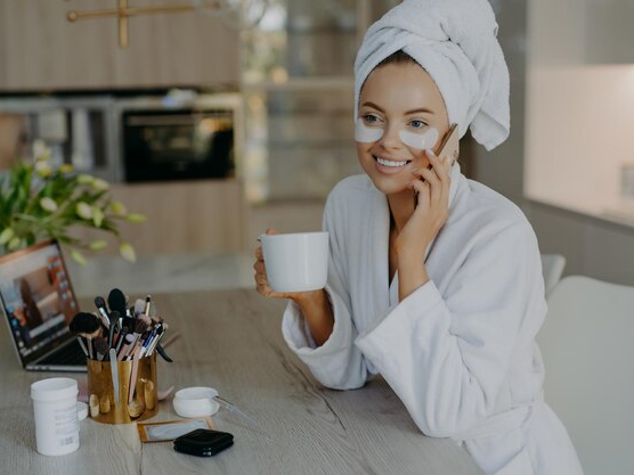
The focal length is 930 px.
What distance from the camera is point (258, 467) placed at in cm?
122

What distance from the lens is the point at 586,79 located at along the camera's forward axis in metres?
3.79

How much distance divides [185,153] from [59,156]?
2.03 feet

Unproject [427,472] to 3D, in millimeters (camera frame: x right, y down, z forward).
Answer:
(143, 304, 1209)

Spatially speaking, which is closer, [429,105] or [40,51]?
[429,105]

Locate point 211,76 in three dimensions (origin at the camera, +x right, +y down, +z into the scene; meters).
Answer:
(-0.53, -0.81, 4.66)

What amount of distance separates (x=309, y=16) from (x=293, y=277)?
12.6 feet

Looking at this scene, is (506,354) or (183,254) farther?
(183,254)

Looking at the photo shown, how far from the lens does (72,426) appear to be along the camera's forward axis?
1.27 meters

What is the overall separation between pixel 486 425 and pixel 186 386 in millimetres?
508

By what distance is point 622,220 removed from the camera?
10.3ft

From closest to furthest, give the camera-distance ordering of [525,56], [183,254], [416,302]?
1. [416,302]
2. [183,254]
3. [525,56]

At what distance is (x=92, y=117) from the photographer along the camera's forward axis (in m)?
4.63

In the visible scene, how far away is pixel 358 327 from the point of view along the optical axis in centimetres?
157

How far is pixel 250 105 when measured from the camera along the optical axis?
5058mm

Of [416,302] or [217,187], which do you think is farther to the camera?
[217,187]

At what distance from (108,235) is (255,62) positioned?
1.19 m

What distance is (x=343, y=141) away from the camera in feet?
17.1

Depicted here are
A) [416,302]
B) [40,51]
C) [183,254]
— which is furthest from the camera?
[40,51]

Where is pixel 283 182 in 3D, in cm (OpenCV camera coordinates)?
(-19, -30, 517)

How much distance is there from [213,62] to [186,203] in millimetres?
723

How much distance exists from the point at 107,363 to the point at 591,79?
2.93 metres

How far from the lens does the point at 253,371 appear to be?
1668 mm
